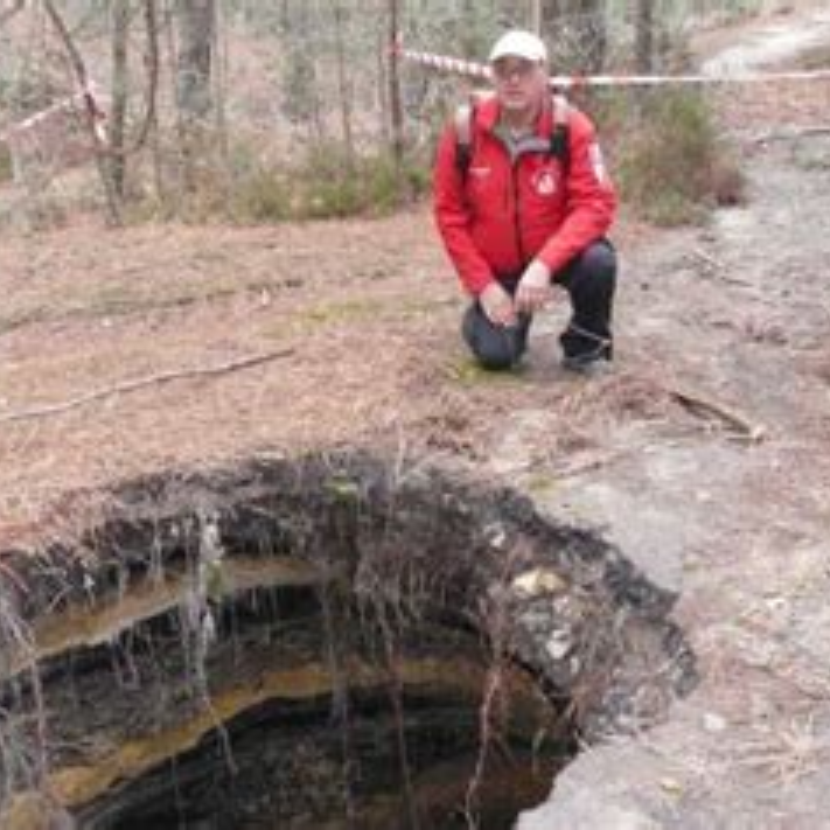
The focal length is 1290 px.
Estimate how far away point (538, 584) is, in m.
5.086
